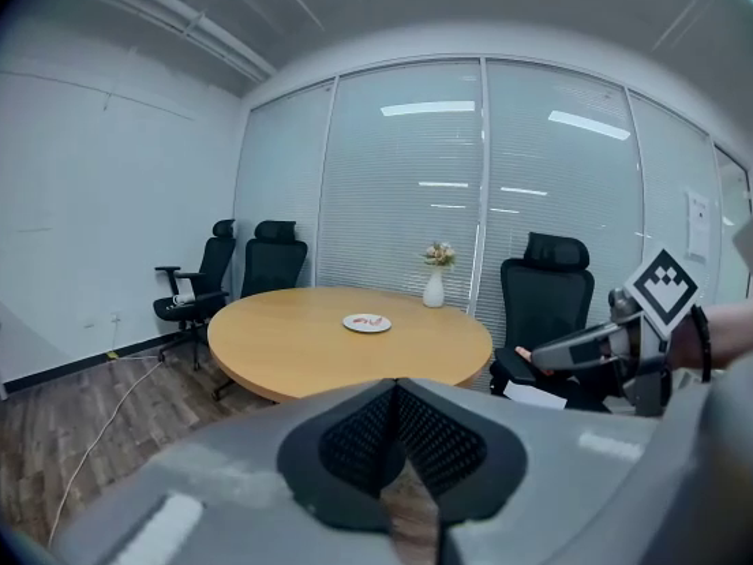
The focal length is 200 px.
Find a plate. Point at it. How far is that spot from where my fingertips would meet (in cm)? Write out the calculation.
Where the fingertips would meet: pixel (400, 365), depth: about 11.0 cm
Plate: pixel (367, 322), depth: about 65.0 cm
Ahead = object depth - fingertip depth = 65.0 - 11.0 = 54.0 cm
Right of the fingertips: about -6.9 cm
Down from the fingertips: about 11.3 cm
Distance = sqrt(ahead^2 + right^2 + down^2) = sqrt(54.0^2 + (-6.9)^2 + 11.3^2) = 55.6 cm
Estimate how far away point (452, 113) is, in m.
1.040
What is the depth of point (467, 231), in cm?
109.2
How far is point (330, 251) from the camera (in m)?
1.375
